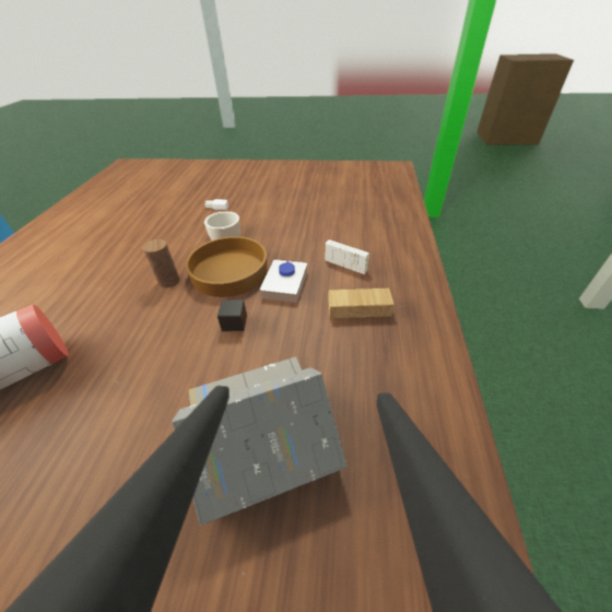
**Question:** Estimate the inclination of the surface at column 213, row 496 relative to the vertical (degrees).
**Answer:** Approx. 46 degrees.

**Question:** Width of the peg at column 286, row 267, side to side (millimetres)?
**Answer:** Approx. 23 millimeters.

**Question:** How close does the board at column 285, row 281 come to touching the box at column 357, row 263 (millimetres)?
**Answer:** Approx. 37 millimeters.

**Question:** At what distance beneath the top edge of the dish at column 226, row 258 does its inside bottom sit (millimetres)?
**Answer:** Approx. 20 millimeters.

